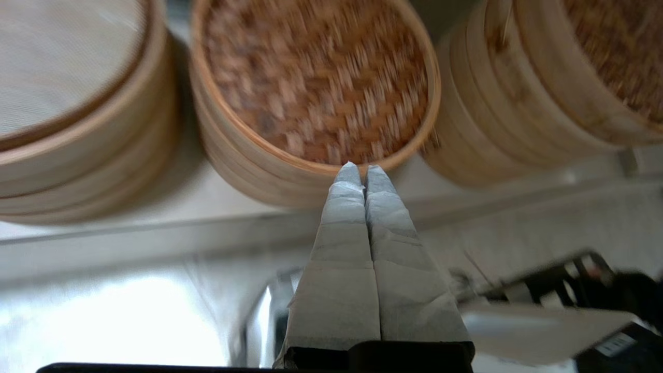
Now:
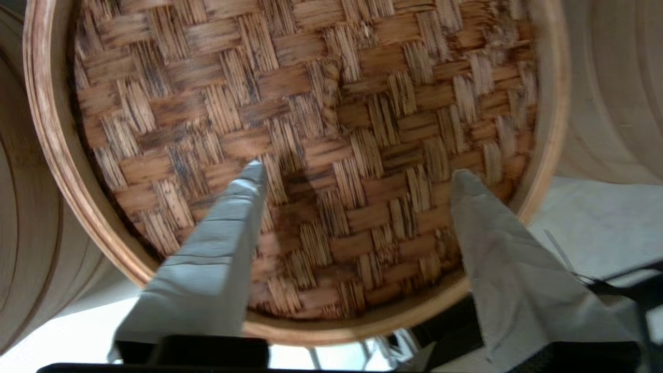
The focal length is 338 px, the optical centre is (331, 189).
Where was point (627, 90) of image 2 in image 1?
[479, 90]
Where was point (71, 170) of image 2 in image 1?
[202, 53]
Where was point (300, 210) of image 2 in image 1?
[313, 102]
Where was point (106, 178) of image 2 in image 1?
[215, 65]
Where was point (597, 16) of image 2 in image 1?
[461, 60]
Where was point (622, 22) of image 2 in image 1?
[470, 59]
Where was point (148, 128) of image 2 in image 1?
[242, 47]
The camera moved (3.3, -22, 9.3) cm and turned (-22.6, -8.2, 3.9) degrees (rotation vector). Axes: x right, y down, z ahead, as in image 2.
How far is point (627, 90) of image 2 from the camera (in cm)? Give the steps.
In image 1: (479, 90)
Lens distortion: small
Without the rotation = (479, 90) rotated by (22.6, 8.2, -3.9) degrees = (575, -121)
Shift in y = -121 − 90 = -211 px
Pixels from centre = -121 − 189 = -310 px
Depth = (focal length × move down − pixels from centre × move ahead) ÷ shift = (338 × (-22) − (-310) × 9.3) ÷ (-211) = (-7436 − (-2883)) ÷ (-211) = -4553 ÷ (-211) = 21.6 cm
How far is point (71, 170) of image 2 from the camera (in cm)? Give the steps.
In image 1: (202, 53)
Lens distortion: small
Without the rotation = (202, 53) rotated by (22.6, 8.2, -3.9) degrees = (212, -118)
Shift in y = -118 − 170 = -288 px
Pixels from centre = -118 − 189 = -307 px
Depth = (focal length × move down − pixels from centre × move ahead) ÷ shift = (338 × (-22) − (-307) × 9.3) ÷ (-288) = (-7436 − (-2855.1)) ÷ (-288) = -4580.9 ÷ (-288) = 15.9 cm
